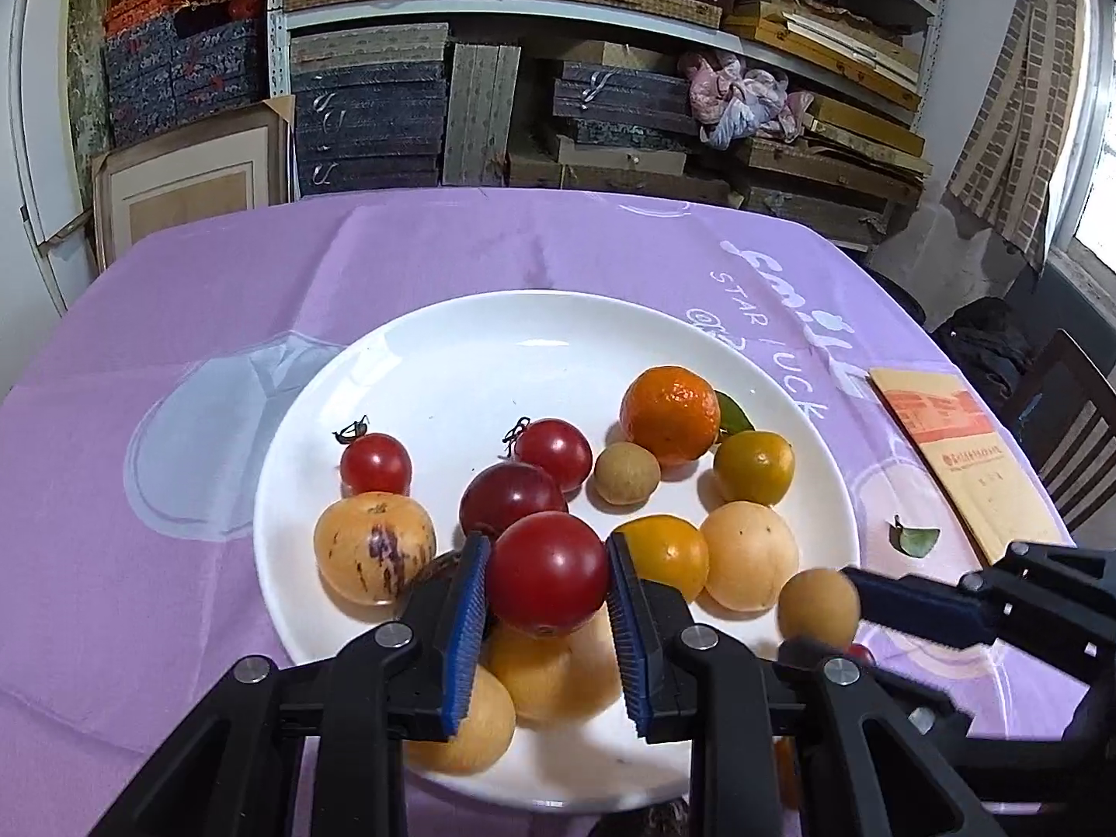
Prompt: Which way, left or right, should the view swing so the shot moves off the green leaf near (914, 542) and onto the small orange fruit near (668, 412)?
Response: left

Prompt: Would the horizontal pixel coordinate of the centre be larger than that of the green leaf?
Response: no

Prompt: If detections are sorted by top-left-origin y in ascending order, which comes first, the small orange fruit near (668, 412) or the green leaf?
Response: the small orange fruit

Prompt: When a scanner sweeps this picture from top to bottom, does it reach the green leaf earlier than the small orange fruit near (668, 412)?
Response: no

